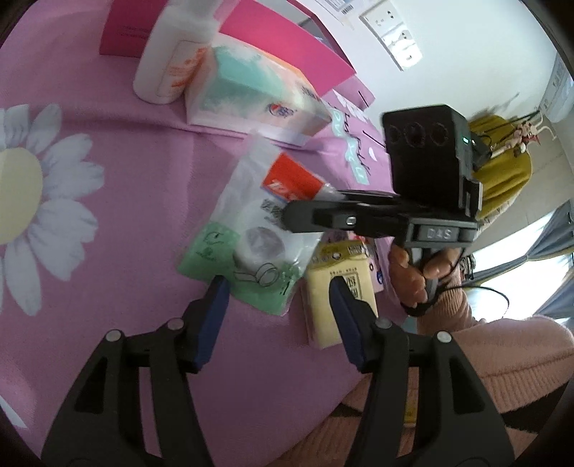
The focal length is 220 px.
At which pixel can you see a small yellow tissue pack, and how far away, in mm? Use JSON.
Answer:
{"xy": [321, 303], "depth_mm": 137}

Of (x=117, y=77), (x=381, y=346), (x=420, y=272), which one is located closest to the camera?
(x=381, y=346)

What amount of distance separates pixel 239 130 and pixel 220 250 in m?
0.10

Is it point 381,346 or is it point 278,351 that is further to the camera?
point 278,351

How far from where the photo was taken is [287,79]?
0.15 metres

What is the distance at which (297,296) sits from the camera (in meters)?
0.15

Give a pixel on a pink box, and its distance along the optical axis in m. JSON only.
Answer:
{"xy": [287, 47], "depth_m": 0.170}

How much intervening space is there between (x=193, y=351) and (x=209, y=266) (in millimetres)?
54

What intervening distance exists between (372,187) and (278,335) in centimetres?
28.7

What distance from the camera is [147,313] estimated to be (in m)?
0.09

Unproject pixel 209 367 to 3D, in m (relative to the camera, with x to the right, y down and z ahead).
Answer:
(-0.036, 0.074, 0.095)

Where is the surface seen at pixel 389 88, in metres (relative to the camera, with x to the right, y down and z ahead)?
(0.342, -0.425, 0.521)

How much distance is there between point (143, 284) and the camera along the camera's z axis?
9.1 centimetres

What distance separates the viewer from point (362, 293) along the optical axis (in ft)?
0.47

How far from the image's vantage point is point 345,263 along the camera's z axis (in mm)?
146

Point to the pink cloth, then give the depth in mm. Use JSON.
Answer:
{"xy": [118, 201], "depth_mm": 95}

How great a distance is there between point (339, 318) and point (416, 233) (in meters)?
0.06

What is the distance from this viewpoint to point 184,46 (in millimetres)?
93

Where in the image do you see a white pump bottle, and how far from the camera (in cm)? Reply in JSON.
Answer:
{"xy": [172, 65], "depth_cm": 10.4}

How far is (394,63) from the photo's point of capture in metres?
0.42

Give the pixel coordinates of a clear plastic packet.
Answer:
[257, 230]

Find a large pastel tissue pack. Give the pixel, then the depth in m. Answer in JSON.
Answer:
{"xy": [251, 97], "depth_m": 0.130}

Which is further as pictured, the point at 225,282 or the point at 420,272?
the point at 420,272
